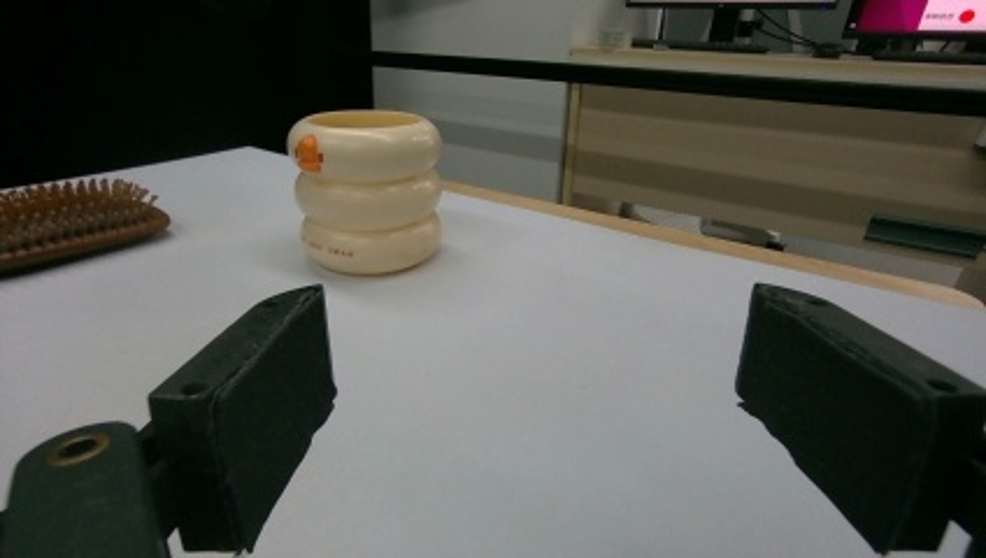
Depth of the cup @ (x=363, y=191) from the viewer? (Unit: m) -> ~0.323 metres
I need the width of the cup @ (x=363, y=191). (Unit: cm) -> ~9.6 centimetres
